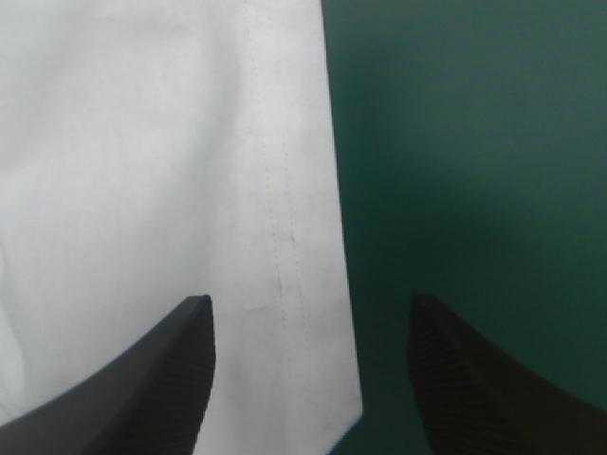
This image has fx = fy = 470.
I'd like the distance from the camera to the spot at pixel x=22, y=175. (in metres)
0.160 m
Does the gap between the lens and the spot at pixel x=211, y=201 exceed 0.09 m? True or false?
true
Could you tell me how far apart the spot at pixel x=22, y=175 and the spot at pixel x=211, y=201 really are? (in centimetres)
6.5 cm
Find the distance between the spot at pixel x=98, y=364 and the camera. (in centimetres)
17.7 cm
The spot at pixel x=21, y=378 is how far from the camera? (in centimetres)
17.9 cm
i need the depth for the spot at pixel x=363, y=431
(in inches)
6.8 in
